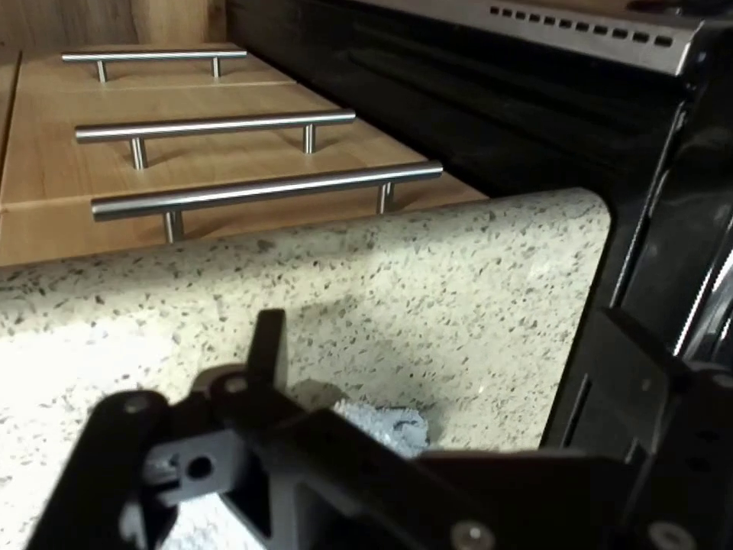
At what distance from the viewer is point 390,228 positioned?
0.856ft

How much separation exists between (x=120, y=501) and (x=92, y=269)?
0.494 feet

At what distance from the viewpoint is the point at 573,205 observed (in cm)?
30.1

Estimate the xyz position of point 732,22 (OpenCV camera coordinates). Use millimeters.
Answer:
(162, -112, 258)

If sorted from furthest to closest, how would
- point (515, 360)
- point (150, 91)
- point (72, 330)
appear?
point (150, 91)
point (515, 360)
point (72, 330)

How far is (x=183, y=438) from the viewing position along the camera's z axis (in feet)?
0.353

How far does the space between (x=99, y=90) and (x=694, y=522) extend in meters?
0.654

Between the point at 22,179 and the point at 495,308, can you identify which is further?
the point at 22,179

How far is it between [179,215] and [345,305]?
116 mm

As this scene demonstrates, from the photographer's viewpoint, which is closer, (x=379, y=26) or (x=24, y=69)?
(x=379, y=26)

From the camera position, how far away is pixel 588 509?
0.284 feet

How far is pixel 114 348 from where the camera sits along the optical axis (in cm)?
21.4

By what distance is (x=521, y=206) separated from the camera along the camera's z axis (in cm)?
29.2

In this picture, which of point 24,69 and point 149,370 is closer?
point 149,370

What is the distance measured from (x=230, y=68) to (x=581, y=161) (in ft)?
1.747

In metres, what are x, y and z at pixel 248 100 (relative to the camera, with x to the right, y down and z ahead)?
(-0.124, -0.183, 0.582)

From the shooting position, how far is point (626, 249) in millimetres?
306

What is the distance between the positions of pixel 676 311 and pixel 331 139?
0.290 meters

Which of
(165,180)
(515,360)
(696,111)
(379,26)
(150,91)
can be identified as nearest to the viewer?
(696,111)

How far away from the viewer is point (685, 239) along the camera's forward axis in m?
0.282

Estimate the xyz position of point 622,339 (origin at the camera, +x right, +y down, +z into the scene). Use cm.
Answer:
(6.5, 1.6, 14.6)

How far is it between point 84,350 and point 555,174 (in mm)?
273

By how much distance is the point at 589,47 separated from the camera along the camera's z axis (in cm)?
30.7
